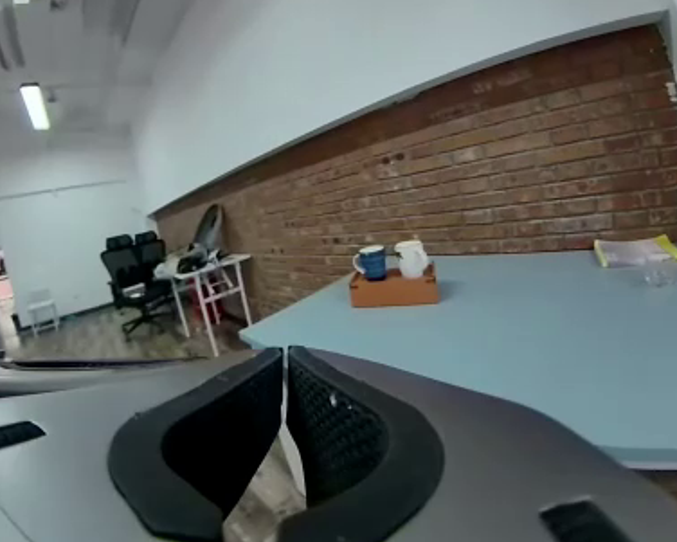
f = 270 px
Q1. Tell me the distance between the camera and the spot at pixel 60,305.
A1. About 2.91m.

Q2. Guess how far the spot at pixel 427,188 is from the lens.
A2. About 1.08m.

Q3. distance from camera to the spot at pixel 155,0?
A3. About 1.25m.

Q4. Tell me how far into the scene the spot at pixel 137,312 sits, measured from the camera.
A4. About 3.24m.

